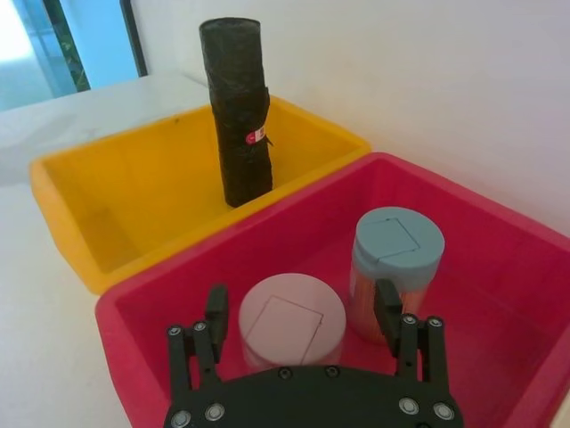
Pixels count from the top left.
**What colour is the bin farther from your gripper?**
Yellow-orange.

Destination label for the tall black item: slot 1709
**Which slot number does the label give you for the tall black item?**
The label says the tall black item goes in slot 1709.

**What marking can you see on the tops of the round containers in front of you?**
Each top has a square-like outline on it.

**Give me the range from the camera to the spot at (x=251, y=78).**
It's 261mm away.

**Determine the additional camera distance of the spot at (x=289, y=85) over the spot at (x=546, y=314).**
Estimated 211mm.

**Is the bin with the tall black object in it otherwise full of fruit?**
No, there's no fruit.

**Am I right that the pink-lidded jar at (x=290, y=325) is closer to the camera than the spot at (x=167, y=147), or not? (yes/no)**
yes

**Camera distance of the spot at (x=339, y=305)?**
Roughly 165mm.

